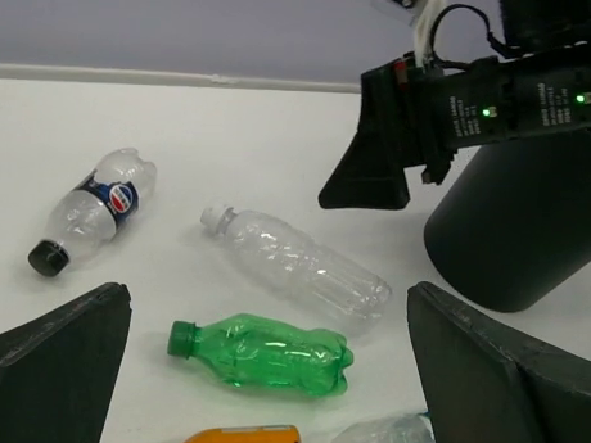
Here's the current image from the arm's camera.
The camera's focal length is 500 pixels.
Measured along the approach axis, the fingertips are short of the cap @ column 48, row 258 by 171 millimetres.
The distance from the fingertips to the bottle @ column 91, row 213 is 357 millimetres.
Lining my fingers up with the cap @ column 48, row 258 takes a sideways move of 199 millimetres to the left.
